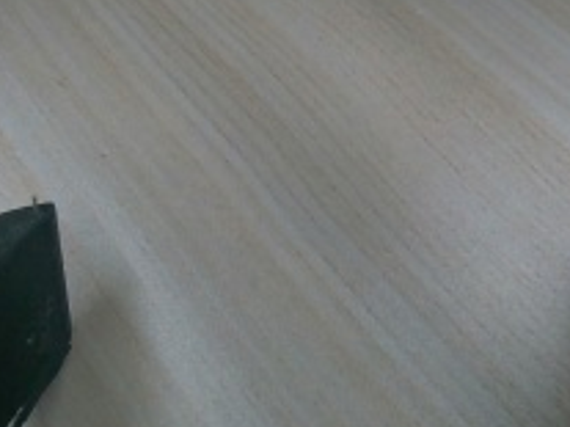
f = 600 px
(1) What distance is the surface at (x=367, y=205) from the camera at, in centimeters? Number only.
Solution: 10.7
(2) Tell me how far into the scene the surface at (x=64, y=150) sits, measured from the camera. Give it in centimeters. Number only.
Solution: 11.4
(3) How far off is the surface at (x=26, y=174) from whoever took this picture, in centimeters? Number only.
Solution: 11.2
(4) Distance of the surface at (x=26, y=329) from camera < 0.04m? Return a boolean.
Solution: false
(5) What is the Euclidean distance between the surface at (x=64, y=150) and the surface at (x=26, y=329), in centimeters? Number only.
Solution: 4.9
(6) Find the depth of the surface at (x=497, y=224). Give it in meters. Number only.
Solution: 0.105
